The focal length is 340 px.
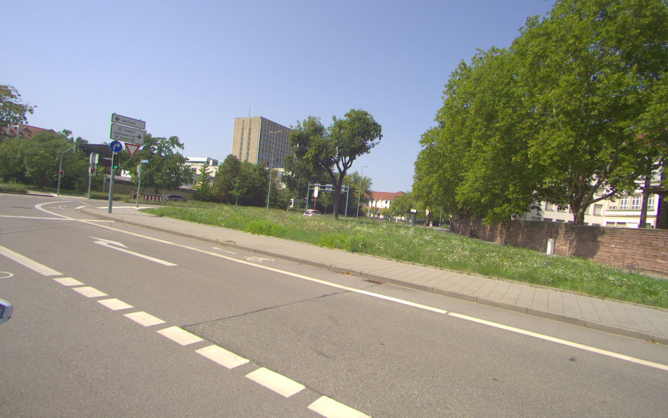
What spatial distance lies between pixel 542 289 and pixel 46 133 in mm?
60339

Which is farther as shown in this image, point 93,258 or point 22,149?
point 22,149

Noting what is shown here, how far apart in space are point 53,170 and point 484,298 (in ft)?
181

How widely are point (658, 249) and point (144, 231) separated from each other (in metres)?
24.6

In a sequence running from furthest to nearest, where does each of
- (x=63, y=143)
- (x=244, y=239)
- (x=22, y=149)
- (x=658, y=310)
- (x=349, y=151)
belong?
(x=63, y=143) → (x=22, y=149) → (x=349, y=151) → (x=244, y=239) → (x=658, y=310)

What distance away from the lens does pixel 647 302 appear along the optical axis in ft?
28.1

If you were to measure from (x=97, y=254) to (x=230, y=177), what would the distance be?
69667 millimetres

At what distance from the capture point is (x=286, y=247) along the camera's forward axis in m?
12.5

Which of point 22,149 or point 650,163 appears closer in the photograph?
point 650,163

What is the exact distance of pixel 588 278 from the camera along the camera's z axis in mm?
10001

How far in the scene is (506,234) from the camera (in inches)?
1302

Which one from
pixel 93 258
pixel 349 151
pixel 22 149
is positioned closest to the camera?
pixel 93 258

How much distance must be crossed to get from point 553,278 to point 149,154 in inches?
2449

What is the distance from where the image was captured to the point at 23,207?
17.5 meters

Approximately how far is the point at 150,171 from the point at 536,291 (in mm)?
59999

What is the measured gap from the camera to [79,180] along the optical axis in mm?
52051

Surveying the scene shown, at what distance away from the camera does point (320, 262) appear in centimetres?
1020

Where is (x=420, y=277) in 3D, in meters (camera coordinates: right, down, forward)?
(2.32, 1.57, 9.44)

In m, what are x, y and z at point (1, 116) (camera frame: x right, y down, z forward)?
(-60.30, -17.60, 61.94)

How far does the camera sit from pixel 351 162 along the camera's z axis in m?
33.9

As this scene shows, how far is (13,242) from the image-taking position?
26.1 ft

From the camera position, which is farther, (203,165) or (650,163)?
(203,165)

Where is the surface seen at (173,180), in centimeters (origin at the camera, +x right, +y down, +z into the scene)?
(-2562, -570, 5419)
